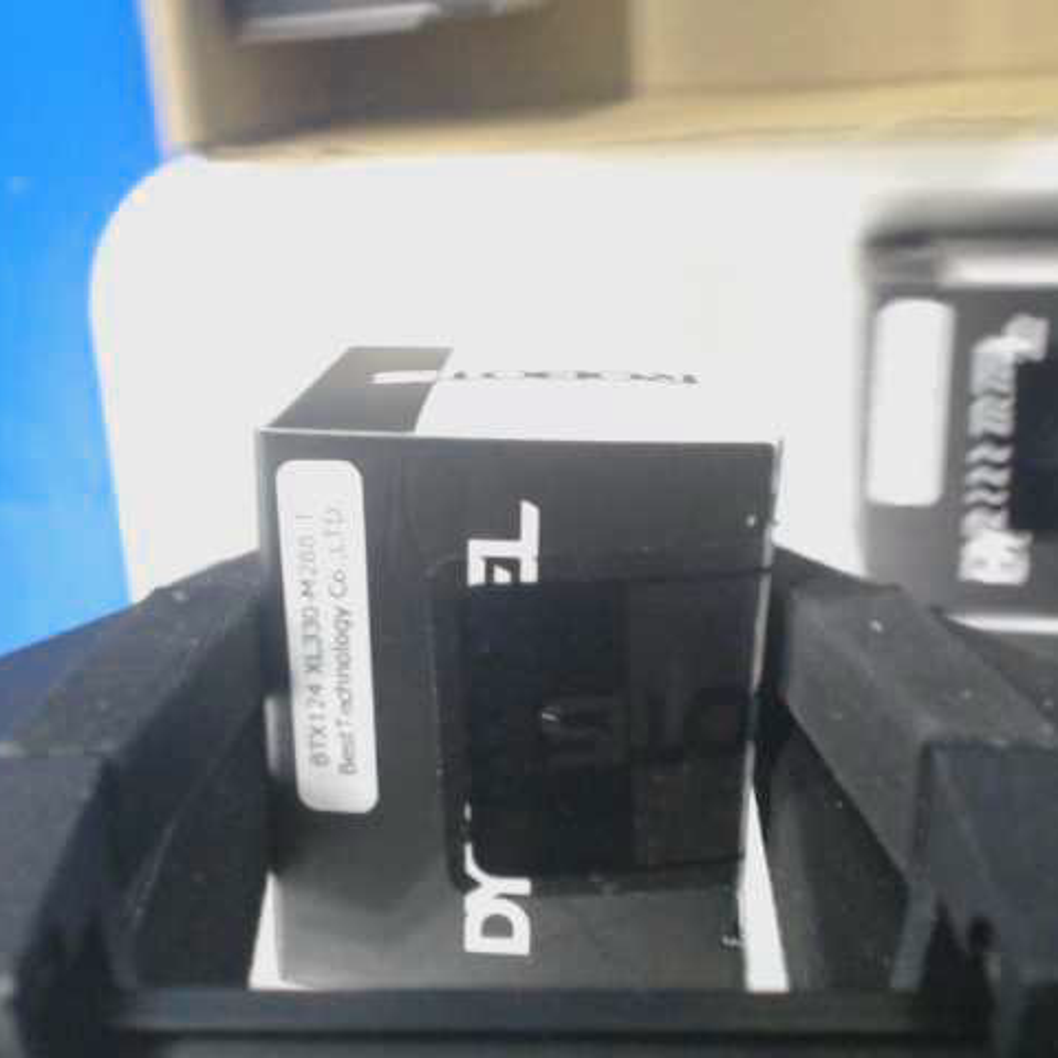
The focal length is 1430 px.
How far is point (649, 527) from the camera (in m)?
0.126
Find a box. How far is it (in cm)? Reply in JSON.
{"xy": [519, 560], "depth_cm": 12.9}
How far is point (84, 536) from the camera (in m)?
0.349
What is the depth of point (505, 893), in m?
0.139
